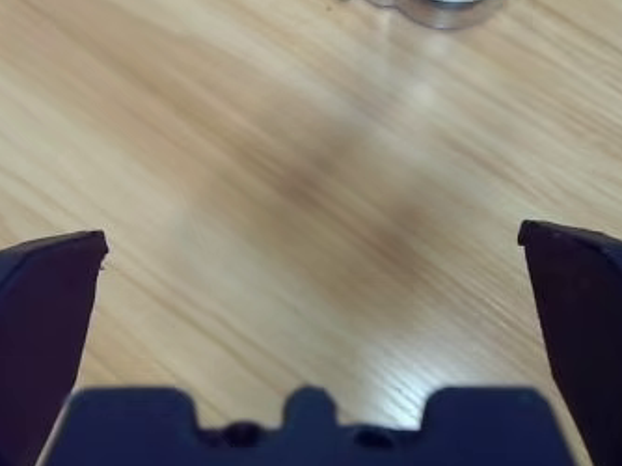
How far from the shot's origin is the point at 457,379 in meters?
0.260

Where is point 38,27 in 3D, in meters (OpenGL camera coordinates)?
(-0.148, 0.111, -0.306)

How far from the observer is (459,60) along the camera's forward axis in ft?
0.931

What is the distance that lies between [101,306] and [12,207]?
0.072m

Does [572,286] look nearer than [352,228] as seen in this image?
Yes

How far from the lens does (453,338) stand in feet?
0.863

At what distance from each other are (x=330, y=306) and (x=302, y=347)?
24mm

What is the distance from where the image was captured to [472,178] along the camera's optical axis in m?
0.274

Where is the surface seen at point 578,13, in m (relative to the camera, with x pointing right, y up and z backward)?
(0.133, 0.109, -0.282)

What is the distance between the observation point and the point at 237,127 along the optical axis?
0.945 feet

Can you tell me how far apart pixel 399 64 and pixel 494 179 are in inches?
2.98

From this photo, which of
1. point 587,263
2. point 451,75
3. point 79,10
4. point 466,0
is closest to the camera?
point 587,263

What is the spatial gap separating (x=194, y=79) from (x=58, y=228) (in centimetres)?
10.5

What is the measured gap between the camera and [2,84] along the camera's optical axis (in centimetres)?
30.3

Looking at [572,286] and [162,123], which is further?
[162,123]

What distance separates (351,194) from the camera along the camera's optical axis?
0.911 ft

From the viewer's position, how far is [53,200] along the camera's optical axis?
11.42 inches

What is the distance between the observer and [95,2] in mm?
305

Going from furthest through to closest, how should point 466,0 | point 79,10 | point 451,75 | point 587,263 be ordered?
point 79,10
point 451,75
point 466,0
point 587,263

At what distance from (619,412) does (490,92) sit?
0.223 metres

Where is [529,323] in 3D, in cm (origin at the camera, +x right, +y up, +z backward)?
(10.4, -4.3, -26.1)

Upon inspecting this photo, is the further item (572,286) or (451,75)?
(451,75)

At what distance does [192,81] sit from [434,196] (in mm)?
139
